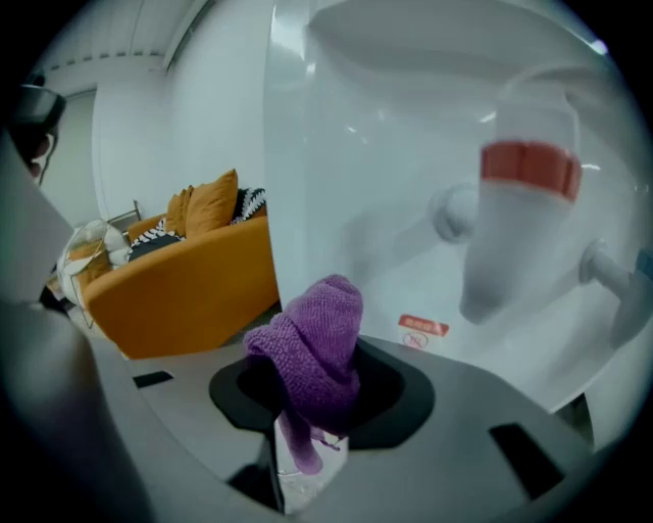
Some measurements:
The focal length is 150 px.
est. distance pixel column 197, row 223 to the purple cloth at column 318, row 345 (centimeters):
70.1
pixel column 373, row 351 vs pixel column 197, row 223 farther:
pixel column 197, row 223
camera depth of the purple cloth at column 318, row 345 (centimeters):
7.3
depth reading for pixel column 218, row 192 (centimeters):
47.8
estimated 3D distance, pixel column 205, row 227 to pixel column 348, row 329 (centimeters):
63.9
farther from camera (pixel column 275, row 352 vs pixel column 205, row 227):
pixel column 205, row 227
depth order pixel column 252, row 212 vs pixel column 348, row 329 - farther:
pixel column 252, row 212
